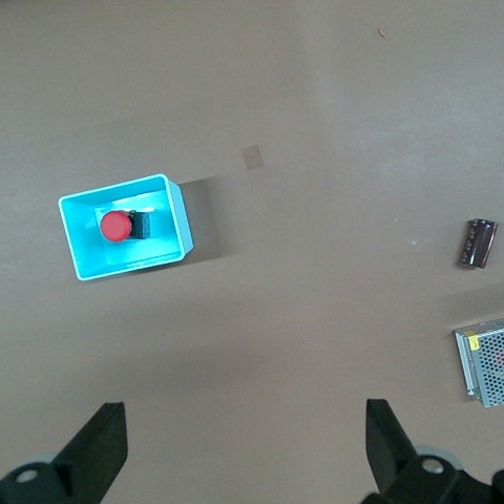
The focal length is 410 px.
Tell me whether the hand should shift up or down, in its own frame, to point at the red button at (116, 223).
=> It's up in the gripper's frame.
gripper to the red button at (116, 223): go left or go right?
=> The red button at (116, 223)? left.
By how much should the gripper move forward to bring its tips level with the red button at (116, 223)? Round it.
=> Approximately 13 in.
